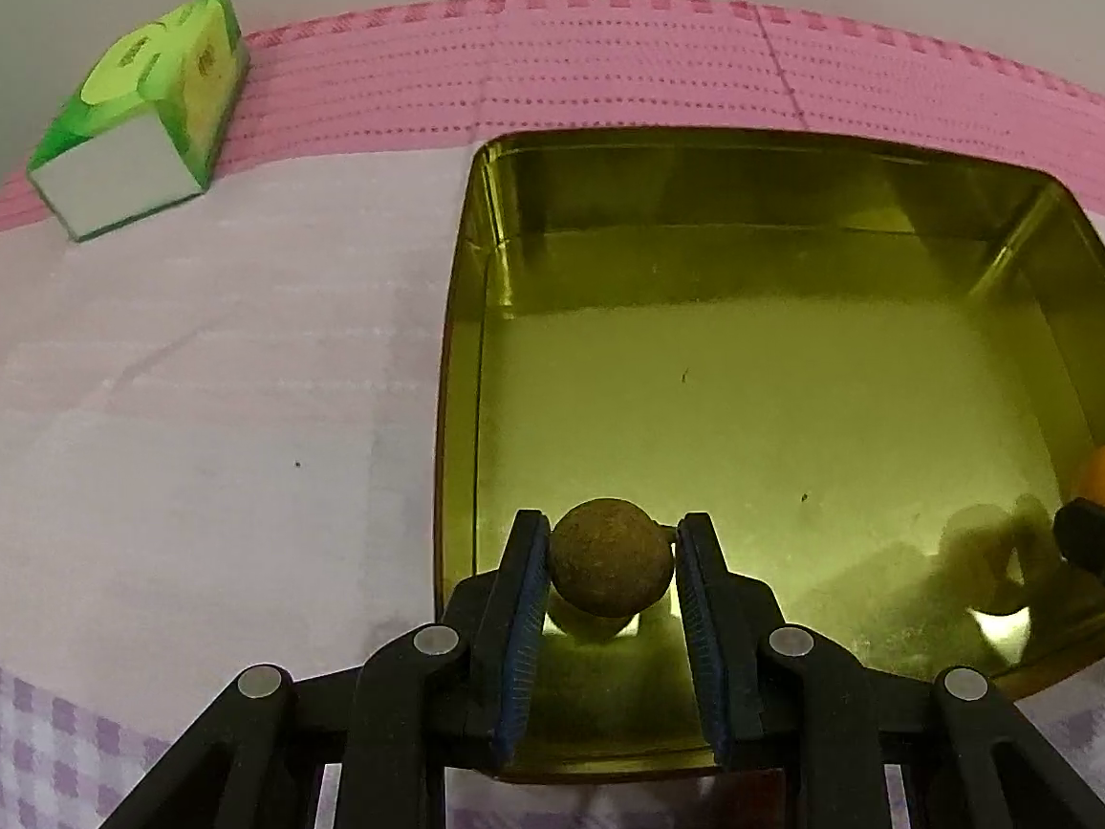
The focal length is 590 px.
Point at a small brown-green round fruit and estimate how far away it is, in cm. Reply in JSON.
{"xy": [609, 555], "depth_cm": 10.7}
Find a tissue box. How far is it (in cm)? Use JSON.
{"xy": [131, 144], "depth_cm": 19.1}
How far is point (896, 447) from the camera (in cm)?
17.8
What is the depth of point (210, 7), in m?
0.23
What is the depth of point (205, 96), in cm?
22.6
